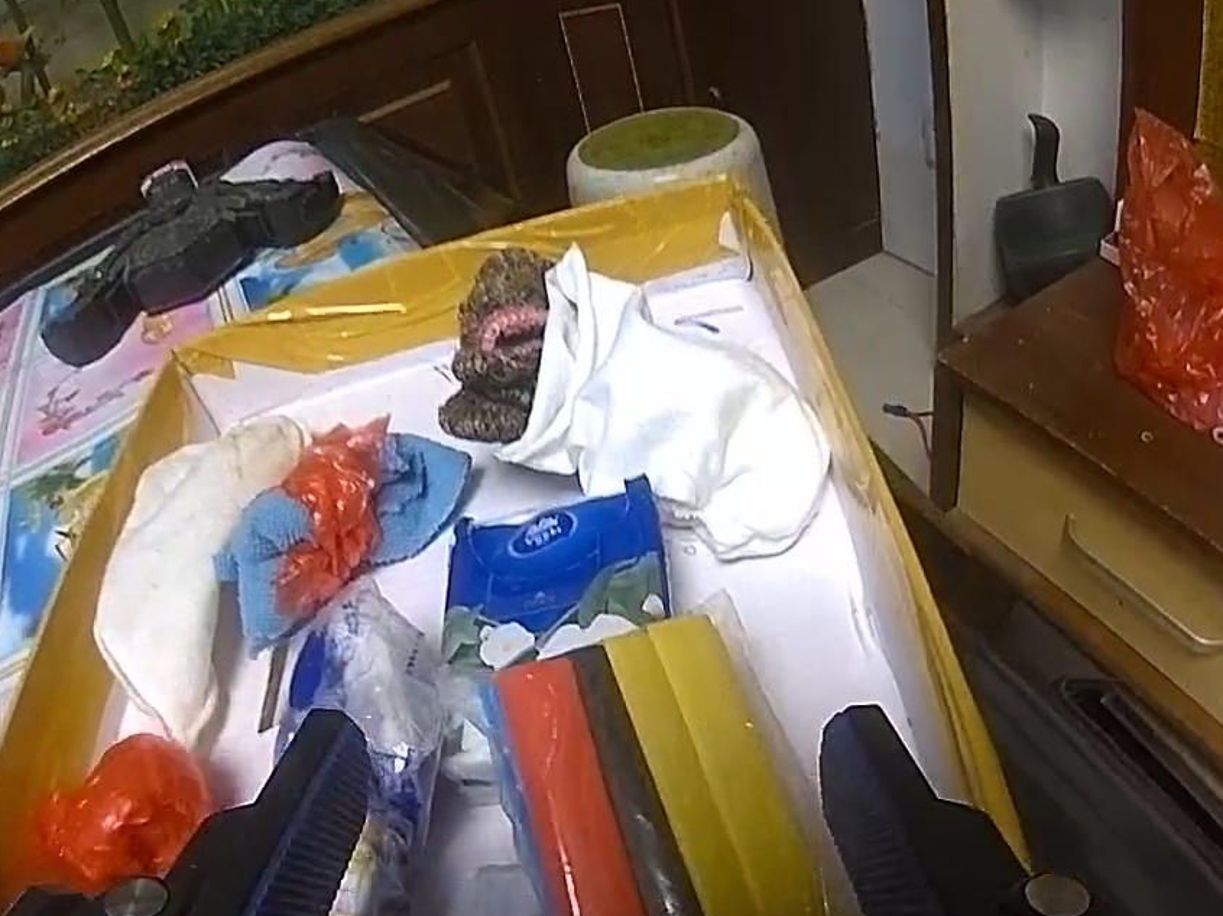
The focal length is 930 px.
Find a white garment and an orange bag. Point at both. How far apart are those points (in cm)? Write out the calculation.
White garment: at (688, 413), depth: about 25.1 cm
Orange bag: at (1202, 330), depth: about 79.0 cm
Difference in the image plane: about 61.5 cm
Depth difference = 79.0 - 25.1 = 53.9 cm
Total distance = sqrt(difference in the image plane^2 + depth difference^2) = sqrt(61.5^2 + 53.9^2) = 81.8 cm
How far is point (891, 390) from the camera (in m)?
1.45
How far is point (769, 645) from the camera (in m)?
0.22
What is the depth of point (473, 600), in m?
0.22
